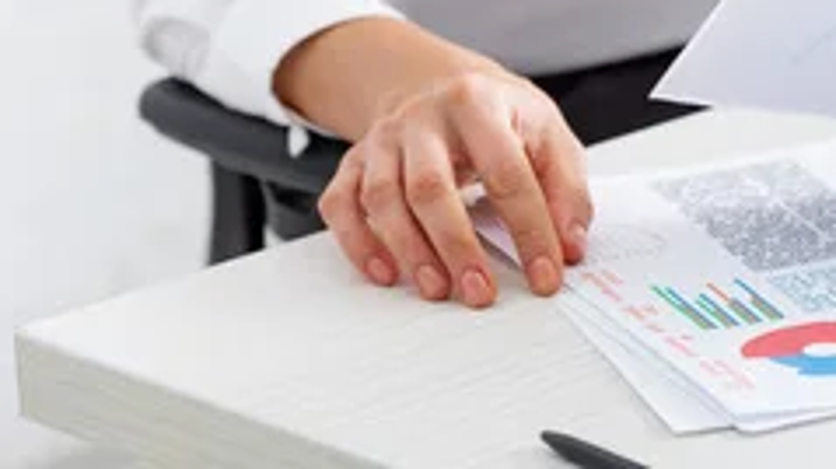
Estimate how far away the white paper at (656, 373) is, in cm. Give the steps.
Opposite edges: (559, 295), (712, 432)
Actual size ≈ 8.3 cm
Size in pixels = √((712 − 559)² + (432 − 295)²) = 205 px
Focal length ≈ 5900 px
Distance from the camera = focal length × actual size / size in pixels = 5900 × 8.3 / 205 = 238.9 cm
